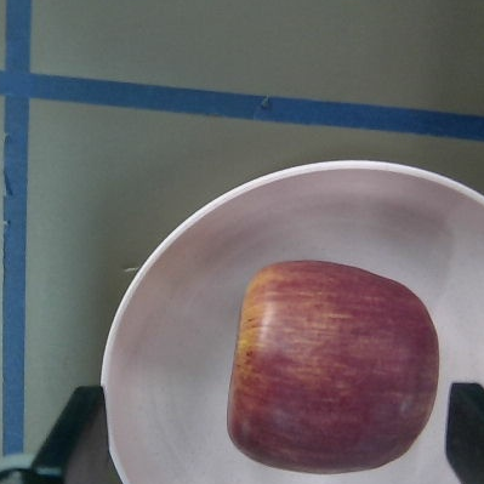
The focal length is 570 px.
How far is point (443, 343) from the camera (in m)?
0.249
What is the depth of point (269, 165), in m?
0.235
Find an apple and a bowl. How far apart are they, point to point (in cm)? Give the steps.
Apple: pixel (336, 364), depth ≈ 17.4 cm
Bowl: pixel (400, 222), depth ≈ 23.0 cm
Offset in the image plane ≈ 6.0 cm
Depth offset = 23.0 − 17.4 = 5.6 cm
Distance = √(offset in the image plane² + depth offset²) = √(6.0² + 5.6²) = 8.2 cm
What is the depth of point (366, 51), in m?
0.223
